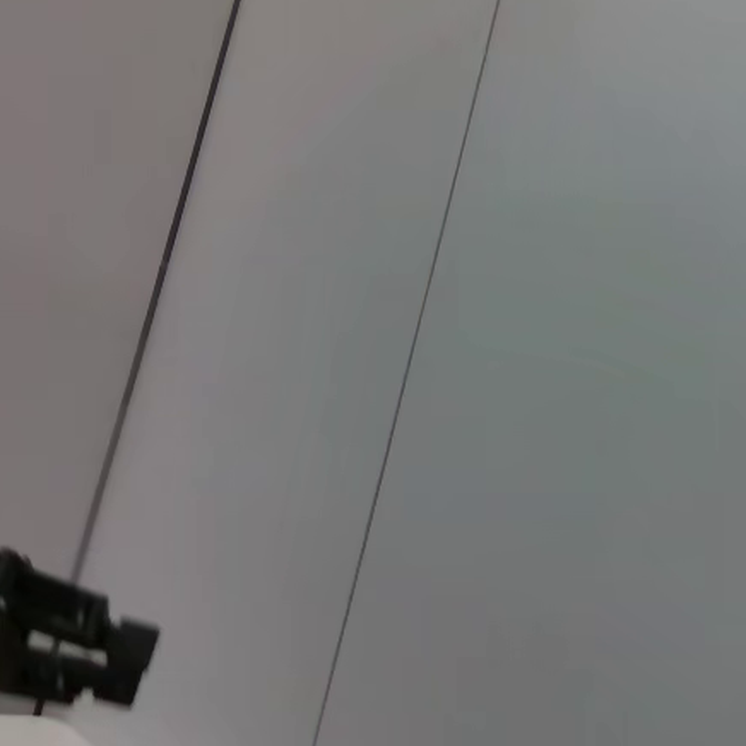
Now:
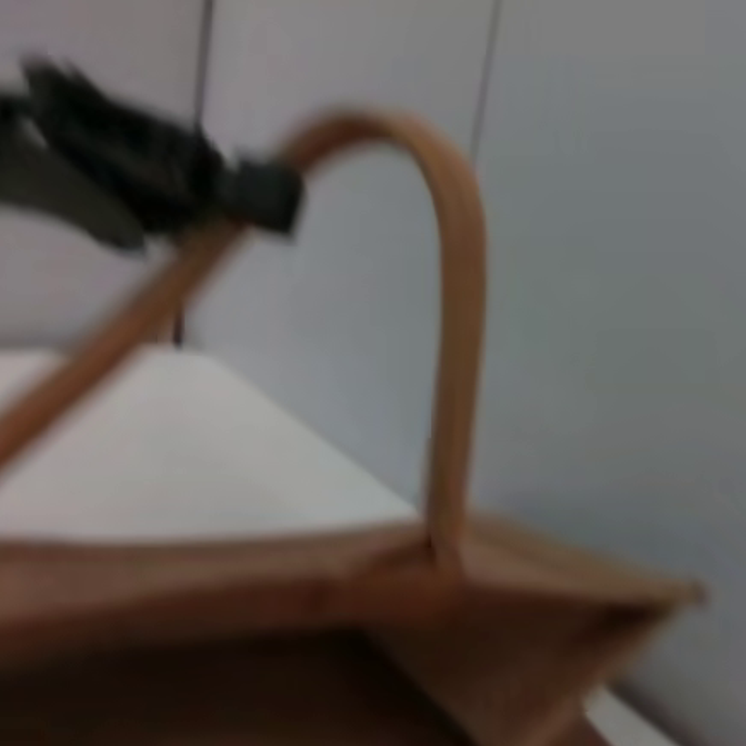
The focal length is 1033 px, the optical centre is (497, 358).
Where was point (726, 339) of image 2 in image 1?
[578, 731]
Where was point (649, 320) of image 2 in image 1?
[512, 709]
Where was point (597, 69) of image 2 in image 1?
[479, 483]
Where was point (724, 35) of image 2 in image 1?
[582, 470]
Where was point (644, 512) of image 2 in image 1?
out of view
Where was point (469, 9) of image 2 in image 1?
[374, 421]
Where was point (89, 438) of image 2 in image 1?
out of view
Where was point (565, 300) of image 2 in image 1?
[437, 684]
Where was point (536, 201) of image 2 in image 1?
[418, 589]
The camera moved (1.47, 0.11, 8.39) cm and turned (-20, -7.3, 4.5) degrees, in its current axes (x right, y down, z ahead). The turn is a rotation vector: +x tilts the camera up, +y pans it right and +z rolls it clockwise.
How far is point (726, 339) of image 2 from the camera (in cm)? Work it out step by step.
In image 1: (578, 731)
Lens distortion: small
Without the rotation = (578, 731) rotated by (20, 7.3, -4.5) degrees = (719, 346)
Shift in x = 719 - 726 = -7 px, too small to triangulate
Depth ≈ 45.3 cm
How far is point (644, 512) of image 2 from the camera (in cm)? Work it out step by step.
In image 1: out of view, so can't triangulate
Depth ≈ 49.5 cm
